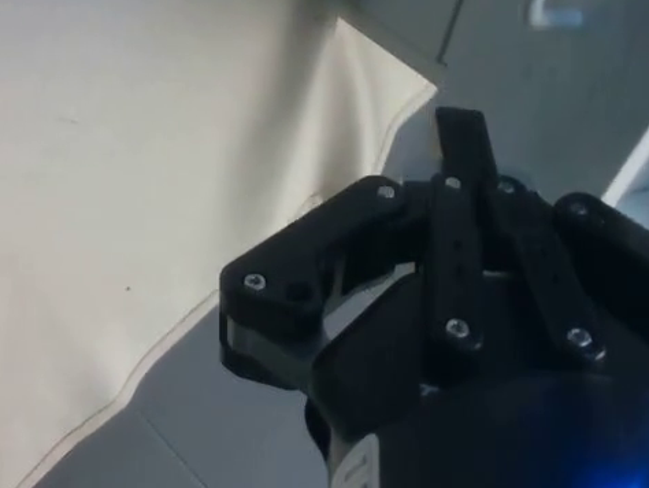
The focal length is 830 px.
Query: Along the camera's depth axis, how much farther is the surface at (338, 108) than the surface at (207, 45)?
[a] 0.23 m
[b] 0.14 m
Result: [b] 0.14 m
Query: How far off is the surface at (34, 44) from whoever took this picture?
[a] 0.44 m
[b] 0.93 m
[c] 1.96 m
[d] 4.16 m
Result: [a] 0.44 m
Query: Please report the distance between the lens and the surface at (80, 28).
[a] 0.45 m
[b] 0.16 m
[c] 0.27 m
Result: [a] 0.45 m
